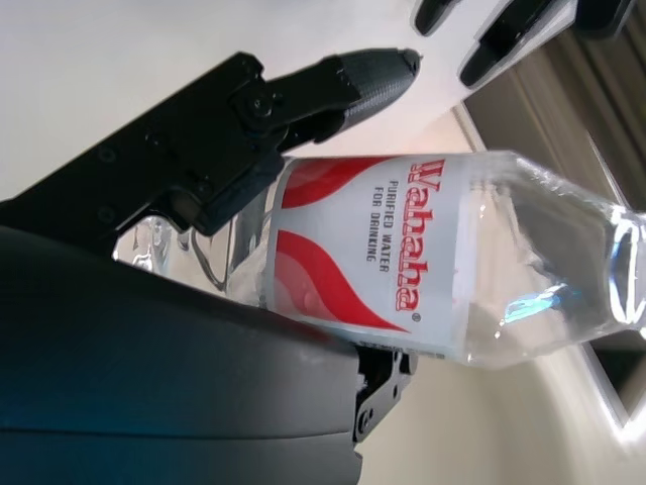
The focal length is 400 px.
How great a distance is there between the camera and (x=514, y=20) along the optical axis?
25.5cm

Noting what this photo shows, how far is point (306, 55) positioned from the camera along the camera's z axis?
36.5 cm

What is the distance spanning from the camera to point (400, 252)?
0.086m

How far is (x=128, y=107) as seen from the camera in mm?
311

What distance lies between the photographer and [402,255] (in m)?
0.086
